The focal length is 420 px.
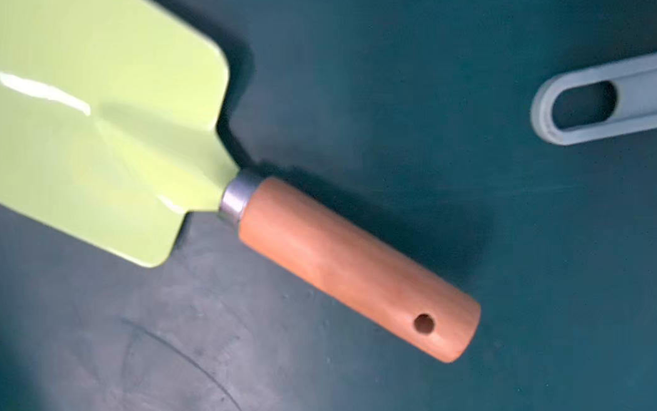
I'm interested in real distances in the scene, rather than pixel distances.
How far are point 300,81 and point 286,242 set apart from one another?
0.166 ft

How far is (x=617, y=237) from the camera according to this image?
15.0 cm

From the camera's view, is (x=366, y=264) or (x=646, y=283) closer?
(x=366, y=264)

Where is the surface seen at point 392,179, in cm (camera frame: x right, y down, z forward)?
(2.3, -0.8, 15.0)

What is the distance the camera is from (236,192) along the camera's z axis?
5.36 inches

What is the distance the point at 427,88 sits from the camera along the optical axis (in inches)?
5.58

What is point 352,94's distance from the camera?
144mm

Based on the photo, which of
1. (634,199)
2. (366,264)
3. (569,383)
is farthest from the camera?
(569,383)

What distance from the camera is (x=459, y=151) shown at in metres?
0.146

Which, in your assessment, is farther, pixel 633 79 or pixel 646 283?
pixel 646 283

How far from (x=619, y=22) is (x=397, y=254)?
0.100m

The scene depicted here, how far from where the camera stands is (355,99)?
0.475ft

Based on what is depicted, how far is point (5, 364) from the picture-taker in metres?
0.180

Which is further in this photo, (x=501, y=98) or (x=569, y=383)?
(x=569, y=383)

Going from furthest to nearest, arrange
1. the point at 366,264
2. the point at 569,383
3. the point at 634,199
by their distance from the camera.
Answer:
the point at 569,383, the point at 634,199, the point at 366,264

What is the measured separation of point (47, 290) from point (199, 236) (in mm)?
62

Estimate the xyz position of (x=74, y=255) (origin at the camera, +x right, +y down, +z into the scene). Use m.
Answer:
(-0.091, 0.018, 0.166)

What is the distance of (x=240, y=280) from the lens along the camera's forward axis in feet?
0.536

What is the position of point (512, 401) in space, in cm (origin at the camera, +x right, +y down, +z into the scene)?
(8.4, 8.3, 17.2)

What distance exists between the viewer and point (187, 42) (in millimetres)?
138

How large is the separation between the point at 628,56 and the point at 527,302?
0.089 m

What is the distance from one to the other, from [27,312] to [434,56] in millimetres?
173

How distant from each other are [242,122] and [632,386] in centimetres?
19.6
